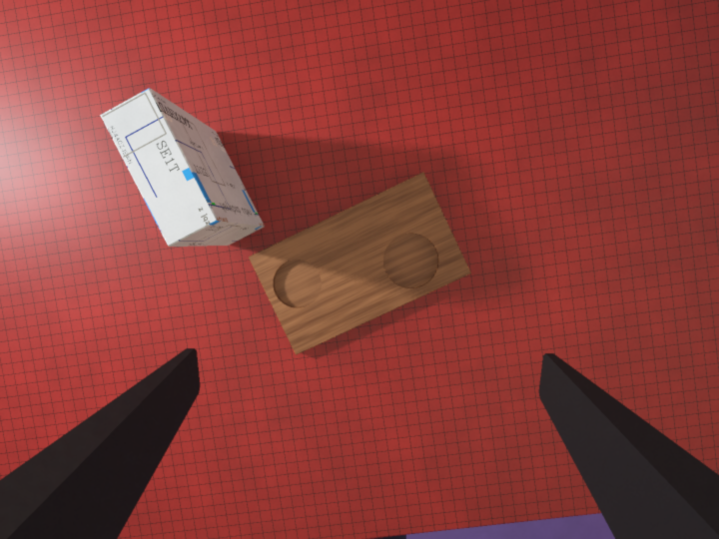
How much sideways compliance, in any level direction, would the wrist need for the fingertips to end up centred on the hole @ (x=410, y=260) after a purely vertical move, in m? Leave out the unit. 0.03
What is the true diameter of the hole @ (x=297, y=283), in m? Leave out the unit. 0.04
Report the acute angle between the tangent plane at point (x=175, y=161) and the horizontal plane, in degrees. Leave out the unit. 0
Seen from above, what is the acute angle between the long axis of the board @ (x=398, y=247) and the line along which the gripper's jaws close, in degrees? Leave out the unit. 26
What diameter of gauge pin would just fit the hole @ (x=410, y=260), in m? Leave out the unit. 0.04
